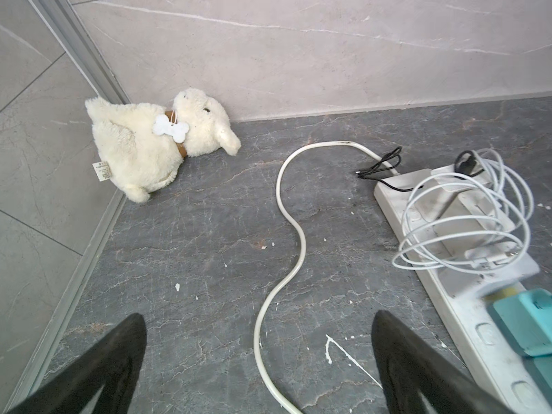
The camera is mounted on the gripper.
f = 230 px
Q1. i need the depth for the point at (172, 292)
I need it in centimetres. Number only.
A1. 31.5

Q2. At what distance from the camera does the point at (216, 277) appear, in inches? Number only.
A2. 12.6

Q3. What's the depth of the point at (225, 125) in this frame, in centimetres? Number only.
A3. 36.1

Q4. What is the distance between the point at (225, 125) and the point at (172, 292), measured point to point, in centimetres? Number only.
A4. 24.5

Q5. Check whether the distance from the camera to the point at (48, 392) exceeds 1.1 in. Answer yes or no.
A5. Yes.

